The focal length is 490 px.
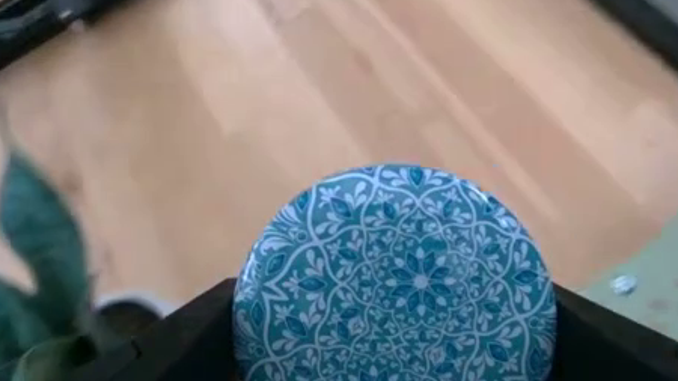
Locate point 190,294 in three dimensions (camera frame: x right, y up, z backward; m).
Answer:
(-0.123, -0.086, -0.402)

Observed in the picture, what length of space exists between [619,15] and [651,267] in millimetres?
290

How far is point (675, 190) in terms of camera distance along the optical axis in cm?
35.5

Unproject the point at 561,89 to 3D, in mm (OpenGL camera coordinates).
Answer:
(184, 83, -407)

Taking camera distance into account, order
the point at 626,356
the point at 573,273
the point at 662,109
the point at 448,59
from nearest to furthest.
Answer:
the point at 626,356, the point at 573,273, the point at 662,109, the point at 448,59

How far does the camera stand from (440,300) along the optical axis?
86mm

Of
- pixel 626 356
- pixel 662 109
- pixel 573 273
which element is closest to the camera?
pixel 626 356

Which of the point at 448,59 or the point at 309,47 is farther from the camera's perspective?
the point at 309,47

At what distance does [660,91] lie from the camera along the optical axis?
1.273ft

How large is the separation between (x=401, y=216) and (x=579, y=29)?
1.365 feet

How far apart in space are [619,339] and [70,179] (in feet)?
1.654

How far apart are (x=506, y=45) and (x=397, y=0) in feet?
0.381

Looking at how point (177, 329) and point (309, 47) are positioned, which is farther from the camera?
point (309, 47)

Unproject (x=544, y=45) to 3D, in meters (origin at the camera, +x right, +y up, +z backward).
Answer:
(0.178, 0.125, -0.426)

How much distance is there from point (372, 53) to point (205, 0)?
0.202 m

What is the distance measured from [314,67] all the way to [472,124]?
158 millimetres

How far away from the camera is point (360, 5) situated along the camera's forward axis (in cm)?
48.7

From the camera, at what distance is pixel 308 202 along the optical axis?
8.9cm

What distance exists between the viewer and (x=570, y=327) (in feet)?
0.277

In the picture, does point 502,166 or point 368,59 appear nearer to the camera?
point 502,166

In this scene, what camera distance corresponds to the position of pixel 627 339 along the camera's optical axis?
7.4 centimetres

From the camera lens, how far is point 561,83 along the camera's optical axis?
40.9 cm

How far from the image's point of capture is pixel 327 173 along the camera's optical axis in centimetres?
42.0
